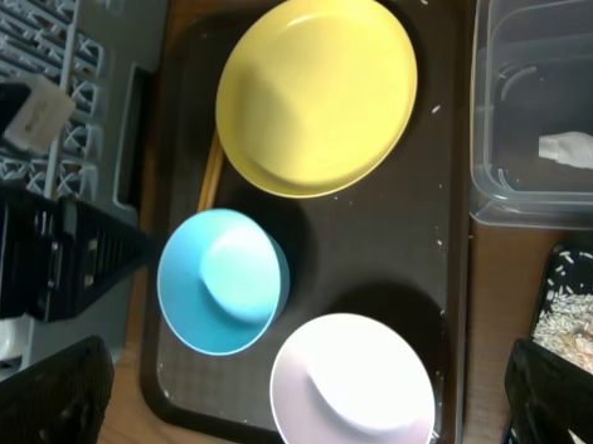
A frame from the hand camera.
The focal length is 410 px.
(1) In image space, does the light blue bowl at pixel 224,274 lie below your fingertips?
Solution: Nope
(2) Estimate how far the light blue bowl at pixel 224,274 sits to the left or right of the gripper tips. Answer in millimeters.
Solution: Left by 75 mm
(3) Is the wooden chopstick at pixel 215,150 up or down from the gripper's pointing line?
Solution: Down
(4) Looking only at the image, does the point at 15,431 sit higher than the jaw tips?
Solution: Nope
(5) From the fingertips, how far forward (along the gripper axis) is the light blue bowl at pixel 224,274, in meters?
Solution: 0.256 m
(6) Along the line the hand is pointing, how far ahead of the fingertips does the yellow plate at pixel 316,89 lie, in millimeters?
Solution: 313 mm
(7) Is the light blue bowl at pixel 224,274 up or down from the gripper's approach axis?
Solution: Down
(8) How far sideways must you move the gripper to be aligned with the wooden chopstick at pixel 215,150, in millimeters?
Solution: Left by 88 mm
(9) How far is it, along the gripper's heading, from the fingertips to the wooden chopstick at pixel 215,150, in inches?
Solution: 12.6 in
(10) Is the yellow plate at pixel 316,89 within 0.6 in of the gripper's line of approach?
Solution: Nope
